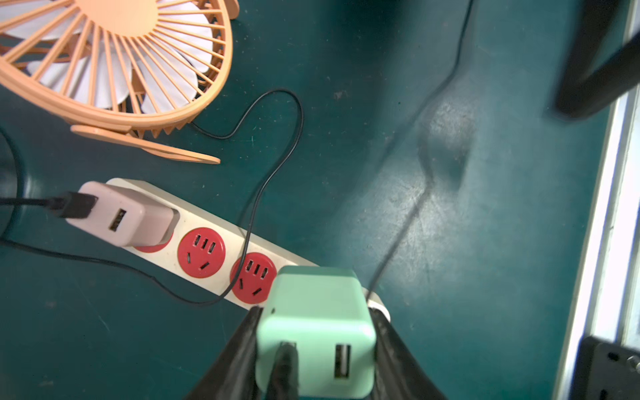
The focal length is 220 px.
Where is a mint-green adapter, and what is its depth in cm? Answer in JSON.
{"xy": [316, 315], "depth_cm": 7.5}
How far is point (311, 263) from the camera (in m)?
0.20
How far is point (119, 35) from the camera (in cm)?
12.3
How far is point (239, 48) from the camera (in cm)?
21.2
